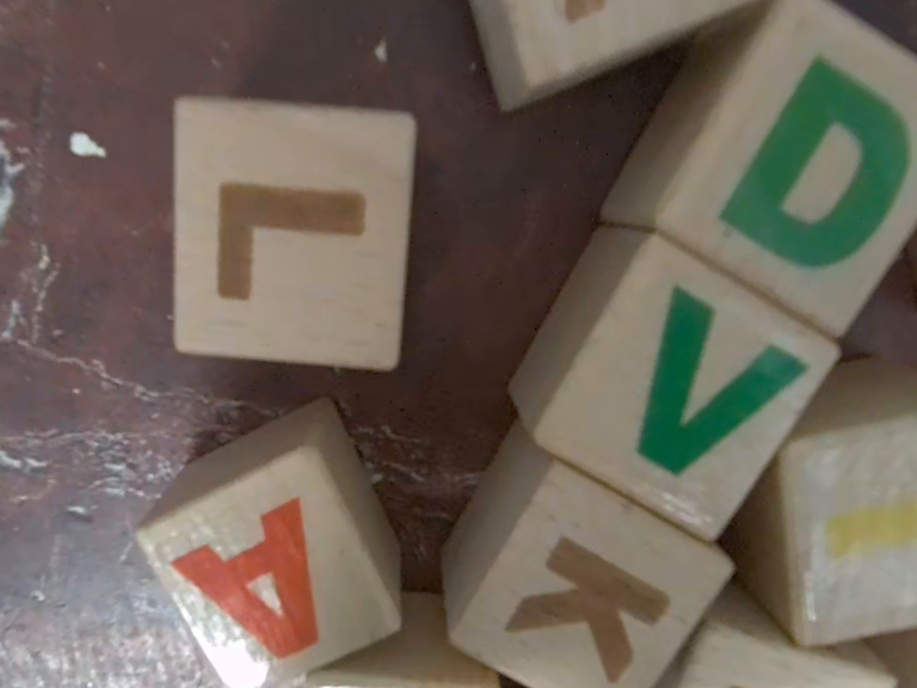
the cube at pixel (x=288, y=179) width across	3.0 centimetres
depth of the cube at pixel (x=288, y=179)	10.1 centimetres
